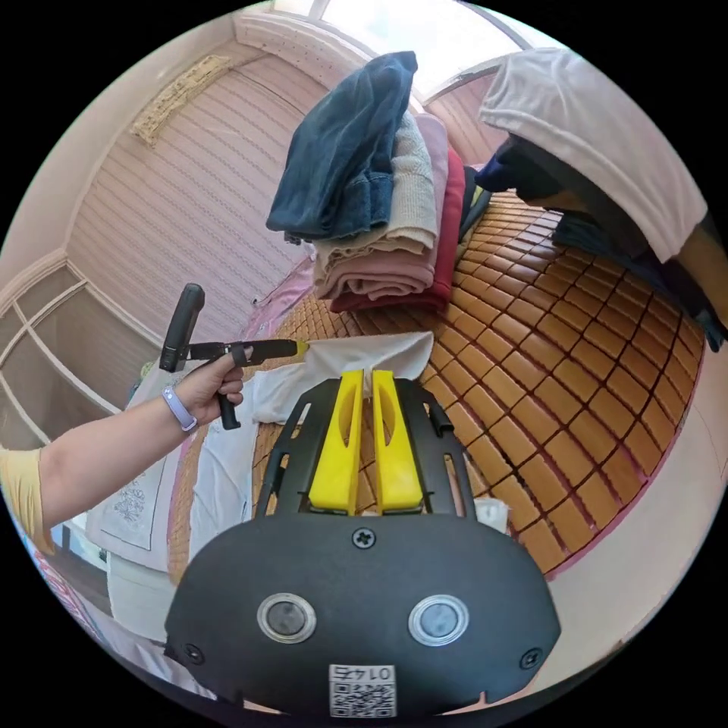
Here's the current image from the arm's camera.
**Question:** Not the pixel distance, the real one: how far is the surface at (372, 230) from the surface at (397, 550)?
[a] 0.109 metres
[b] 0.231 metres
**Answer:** b

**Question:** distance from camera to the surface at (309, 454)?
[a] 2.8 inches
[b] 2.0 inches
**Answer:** a

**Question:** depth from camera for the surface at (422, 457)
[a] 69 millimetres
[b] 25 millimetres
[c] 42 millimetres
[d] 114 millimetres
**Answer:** a

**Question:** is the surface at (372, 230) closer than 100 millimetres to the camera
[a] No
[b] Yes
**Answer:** a

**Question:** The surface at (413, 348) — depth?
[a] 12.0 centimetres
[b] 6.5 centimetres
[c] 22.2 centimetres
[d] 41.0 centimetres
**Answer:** c

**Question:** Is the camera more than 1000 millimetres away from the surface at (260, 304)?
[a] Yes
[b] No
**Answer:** a

